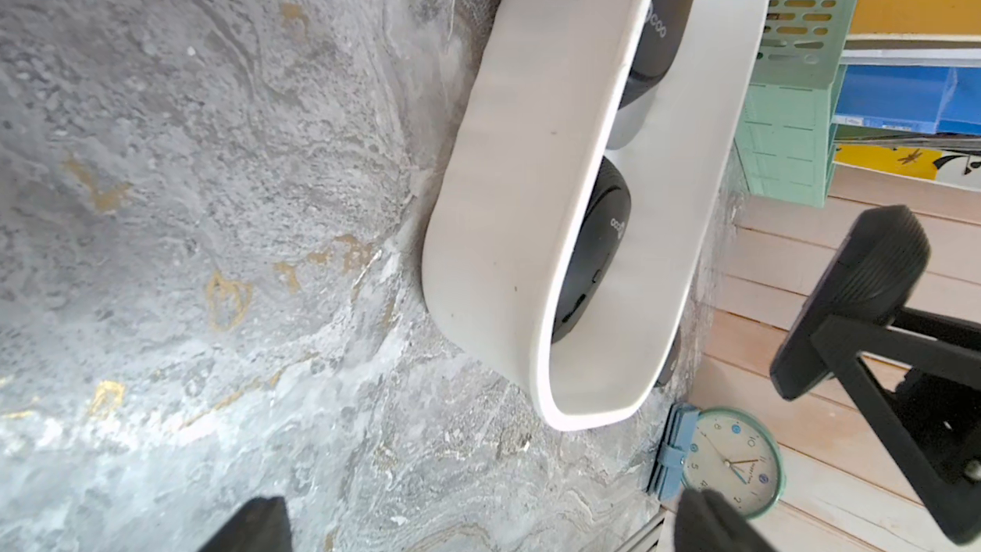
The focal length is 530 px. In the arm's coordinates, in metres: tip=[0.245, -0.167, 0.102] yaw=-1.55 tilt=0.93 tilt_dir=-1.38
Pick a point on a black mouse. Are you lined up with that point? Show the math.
Black mouse: at (607, 213)
Where the gripper would land if it went straight down: (226, 341)
Gap right in the image ≈ 0.172 m
Gap up in the image ≈ -0.006 m, after correcting for the viewing angle (in raw pixels, the point is above the landing spot)
Image right, in the arm's axes = (cos(yaw), sin(yaw)) = (cos(-1.55), sin(-1.55)) = (0.021, -1.000)
Image up, in the arm's axes = (-sin(yaw), cos(yaw)) = (1.000, 0.021)
Move = gap right × image right + gap up × image up = 0.172 × (0.021, -1.000) + (-0.006) × (1.000, 0.021) = (-0.002, -0.172) m
Goal = tip + move = (0.245, -0.167) + (-0.002, -0.172) = (0.243, -0.339) m
Length of the move = √((-0.002)² + (-0.172)²) = 0.172 m
Lined up (within 0.02 m)? 0.172 ≥ 0.02, so no
